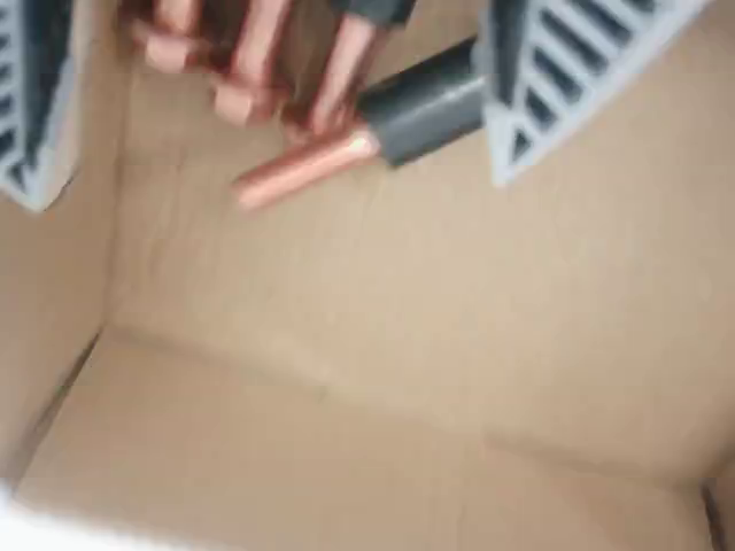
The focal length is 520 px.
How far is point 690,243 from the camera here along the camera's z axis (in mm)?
143

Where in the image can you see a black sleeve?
[425,109]

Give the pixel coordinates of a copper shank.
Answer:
[304, 170]

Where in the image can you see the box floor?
(345, 380)
